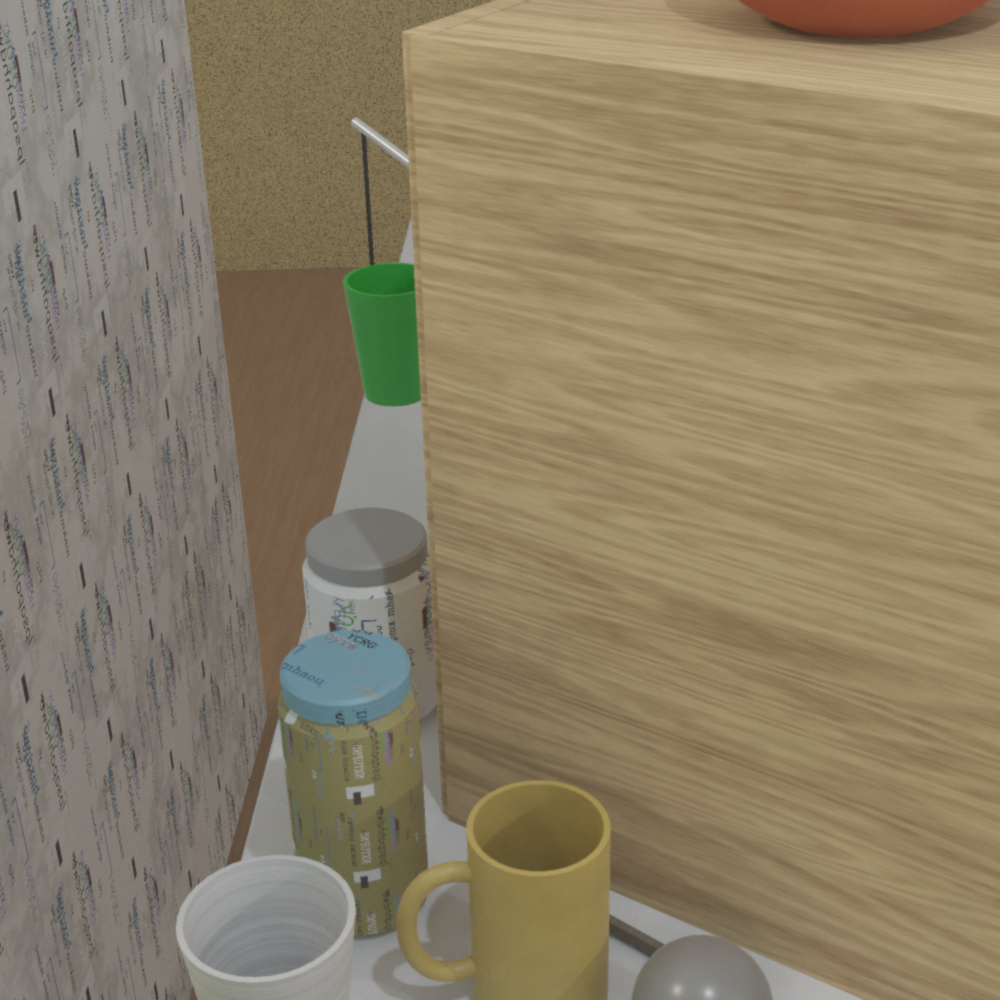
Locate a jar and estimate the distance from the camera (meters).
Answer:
[355, 766], 0.776 meters

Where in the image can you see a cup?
(385, 331)

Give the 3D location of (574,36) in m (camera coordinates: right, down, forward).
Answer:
(0.033, -0.202, 0.693)

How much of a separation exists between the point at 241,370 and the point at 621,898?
8.557ft

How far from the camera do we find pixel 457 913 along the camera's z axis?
2.789 ft

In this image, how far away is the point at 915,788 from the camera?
718 millimetres

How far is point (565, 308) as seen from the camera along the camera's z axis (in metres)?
0.715

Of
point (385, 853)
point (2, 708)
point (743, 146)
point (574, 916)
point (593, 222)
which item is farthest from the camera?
point (2, 708)

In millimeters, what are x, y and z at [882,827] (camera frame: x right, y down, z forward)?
(178, 152, 738)

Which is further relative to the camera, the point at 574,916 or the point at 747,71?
the point at 574,916

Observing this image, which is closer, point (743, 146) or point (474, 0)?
point (743, 146)

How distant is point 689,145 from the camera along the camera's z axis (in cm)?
64.5

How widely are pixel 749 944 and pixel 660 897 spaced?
0.053 meters

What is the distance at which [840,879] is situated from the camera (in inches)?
30.15

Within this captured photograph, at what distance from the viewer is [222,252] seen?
3844 mm

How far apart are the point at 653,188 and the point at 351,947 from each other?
360mm

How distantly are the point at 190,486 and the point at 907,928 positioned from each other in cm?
122.2

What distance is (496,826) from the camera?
77.9cm

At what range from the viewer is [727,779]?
78.0cm
